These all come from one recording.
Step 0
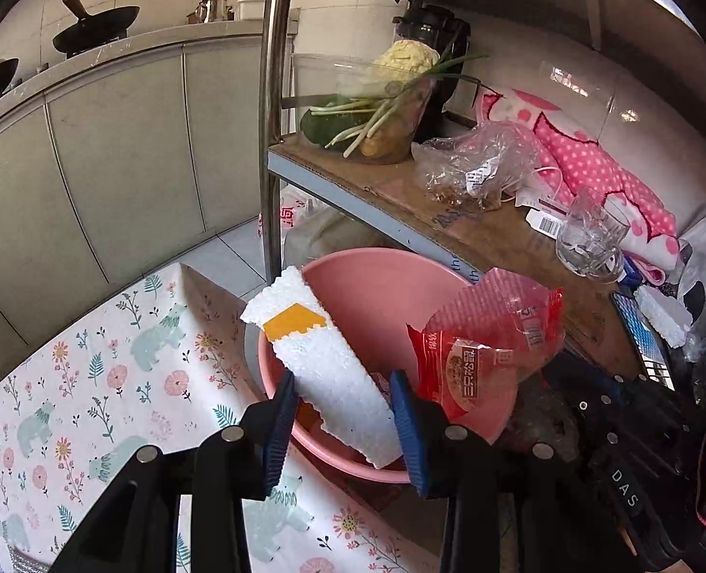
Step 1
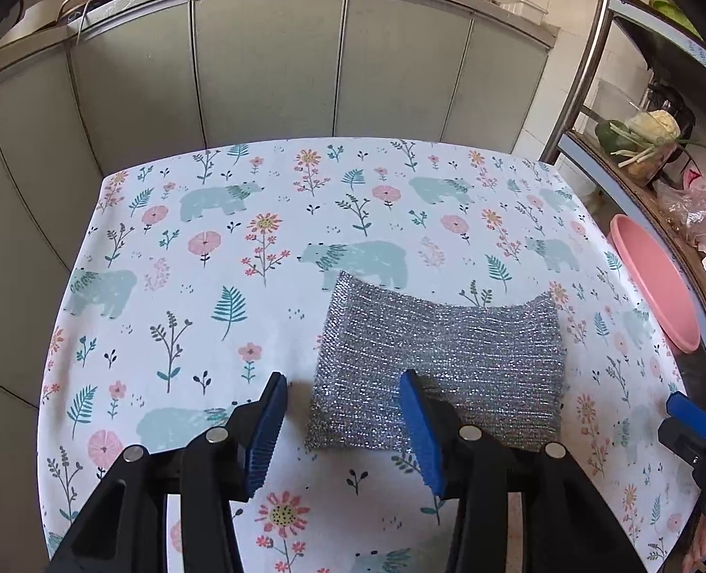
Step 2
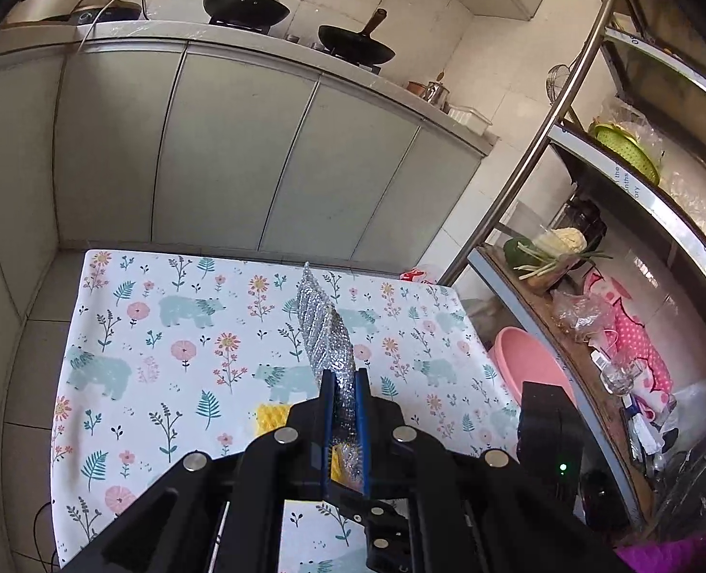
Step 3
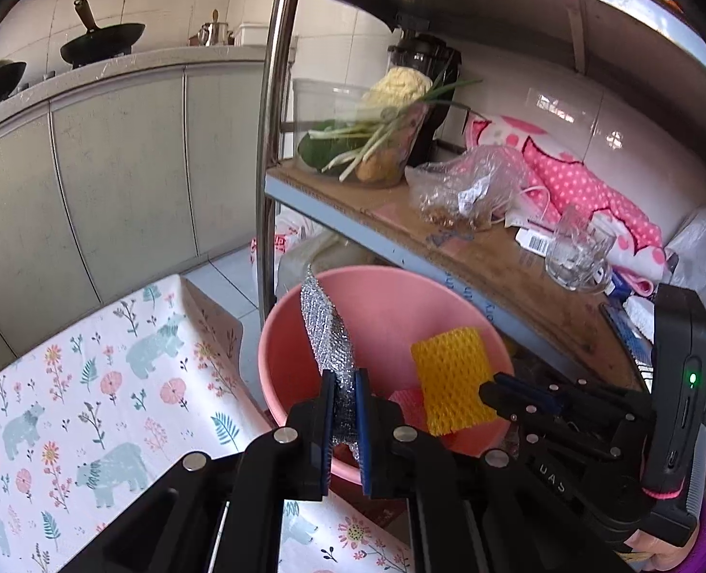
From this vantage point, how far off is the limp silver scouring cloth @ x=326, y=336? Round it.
0.14 meters
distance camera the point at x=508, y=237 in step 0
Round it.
0.31 meters
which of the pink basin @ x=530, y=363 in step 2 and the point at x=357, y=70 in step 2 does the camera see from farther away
the point at x=357, y=70 in step 2
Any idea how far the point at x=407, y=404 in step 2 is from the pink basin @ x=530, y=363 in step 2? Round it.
0.39 meters
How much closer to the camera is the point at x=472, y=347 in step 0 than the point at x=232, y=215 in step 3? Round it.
0.84 meters
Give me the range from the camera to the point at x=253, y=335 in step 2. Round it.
0.26 meters
